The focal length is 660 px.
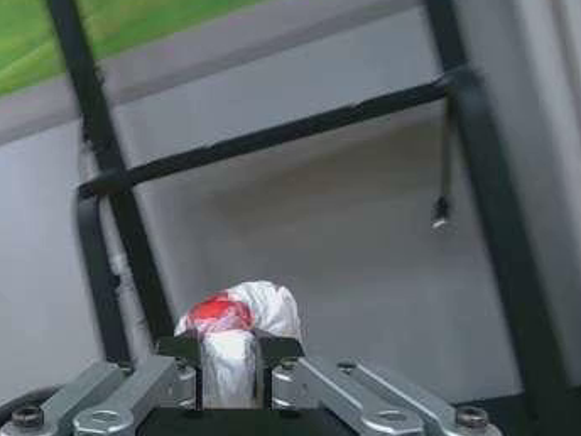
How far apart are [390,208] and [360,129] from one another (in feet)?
0.45

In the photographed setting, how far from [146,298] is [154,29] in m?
0.45

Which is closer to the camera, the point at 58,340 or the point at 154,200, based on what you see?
the point at 154,200

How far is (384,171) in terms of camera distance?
3.521 feet

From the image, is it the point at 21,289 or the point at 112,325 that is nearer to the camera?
the point at 112,325

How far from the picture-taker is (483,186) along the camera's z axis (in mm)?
797

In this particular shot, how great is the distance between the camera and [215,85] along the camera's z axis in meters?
1.09

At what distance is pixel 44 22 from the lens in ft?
3.65

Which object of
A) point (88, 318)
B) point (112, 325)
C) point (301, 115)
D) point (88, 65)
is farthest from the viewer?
point (88, 318)

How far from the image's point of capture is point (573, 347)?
105.5 centimetres

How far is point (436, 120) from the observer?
1045 millimetres

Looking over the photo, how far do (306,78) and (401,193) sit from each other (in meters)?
0.23

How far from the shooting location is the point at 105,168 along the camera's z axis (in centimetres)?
98.8

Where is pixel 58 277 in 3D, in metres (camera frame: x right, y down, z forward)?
(-0.444, 0.116, 1.223)

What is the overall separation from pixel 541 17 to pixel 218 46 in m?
0.48

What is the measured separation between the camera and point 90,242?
2.921ft

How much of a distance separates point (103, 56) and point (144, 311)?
1.461ft

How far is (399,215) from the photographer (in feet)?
3.56

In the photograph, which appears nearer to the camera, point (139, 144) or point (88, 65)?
point (88, 65)

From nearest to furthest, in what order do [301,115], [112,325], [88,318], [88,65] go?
[112,325] → [88,65] → [301,115] → [88,318]

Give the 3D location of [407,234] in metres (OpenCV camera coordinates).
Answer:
(0.182, 0.025, 1.090)

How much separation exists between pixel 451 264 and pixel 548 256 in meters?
0.14

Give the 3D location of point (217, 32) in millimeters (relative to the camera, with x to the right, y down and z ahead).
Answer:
(-121, -303, 1068)
